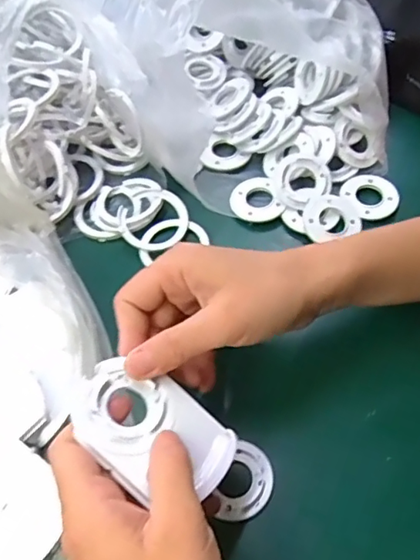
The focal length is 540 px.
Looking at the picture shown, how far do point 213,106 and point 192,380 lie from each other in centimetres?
26.6

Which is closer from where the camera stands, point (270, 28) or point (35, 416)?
point (35, 416)

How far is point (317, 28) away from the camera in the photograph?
0.448 meters

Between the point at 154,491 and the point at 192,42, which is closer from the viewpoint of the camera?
the point at 154,491

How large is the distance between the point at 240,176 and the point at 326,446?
0.230 m

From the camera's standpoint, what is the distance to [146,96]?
0.409m

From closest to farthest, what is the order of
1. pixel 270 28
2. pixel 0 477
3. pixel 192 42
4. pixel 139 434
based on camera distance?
pixel 139 434, pixel 0 477, pixel 270 28, pixel 192 42

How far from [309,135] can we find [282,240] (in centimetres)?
9.4

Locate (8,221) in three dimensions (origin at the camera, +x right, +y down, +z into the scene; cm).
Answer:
(-14.3, -4.1, 40.2)

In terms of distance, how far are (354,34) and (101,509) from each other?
39.2 cm

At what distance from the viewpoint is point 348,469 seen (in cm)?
30.8

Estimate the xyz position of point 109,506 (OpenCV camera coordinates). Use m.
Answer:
(-0.042, 0.097, 0.231)

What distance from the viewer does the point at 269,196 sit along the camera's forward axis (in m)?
0.429

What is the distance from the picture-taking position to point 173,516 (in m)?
0.227

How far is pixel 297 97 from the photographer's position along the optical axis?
46.3cm

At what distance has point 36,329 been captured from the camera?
0.339 metres

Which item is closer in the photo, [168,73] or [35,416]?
[35,416]

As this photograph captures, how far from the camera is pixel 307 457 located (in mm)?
318

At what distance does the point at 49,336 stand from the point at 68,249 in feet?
0.362

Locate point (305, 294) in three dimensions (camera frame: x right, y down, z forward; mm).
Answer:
(52, 8, 286)

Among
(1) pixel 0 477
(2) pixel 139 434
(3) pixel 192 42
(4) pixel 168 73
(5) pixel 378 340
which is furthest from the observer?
(3) pixel 192 42

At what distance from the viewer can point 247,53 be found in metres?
0.493
